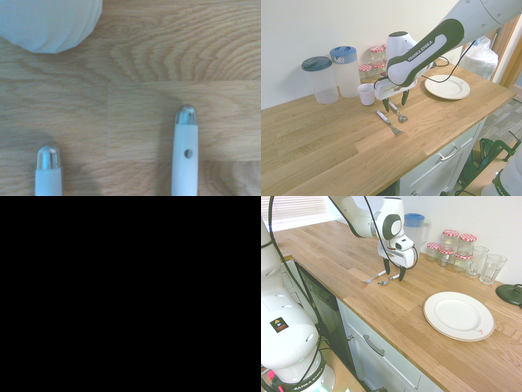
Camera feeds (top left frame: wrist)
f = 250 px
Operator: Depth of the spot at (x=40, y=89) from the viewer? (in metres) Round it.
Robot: 0.16 metres.
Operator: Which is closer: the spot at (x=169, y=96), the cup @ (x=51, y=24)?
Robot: It's the cup @ (x=51, y=24).
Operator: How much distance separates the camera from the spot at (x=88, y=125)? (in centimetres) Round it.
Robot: 16 centimetres or so.
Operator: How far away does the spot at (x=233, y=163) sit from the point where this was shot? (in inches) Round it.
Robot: Depth: 6 inches.
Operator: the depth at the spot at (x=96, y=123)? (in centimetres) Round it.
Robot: I'd estimate 16 centimetres.
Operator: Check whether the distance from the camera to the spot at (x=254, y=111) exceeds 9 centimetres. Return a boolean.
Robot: true
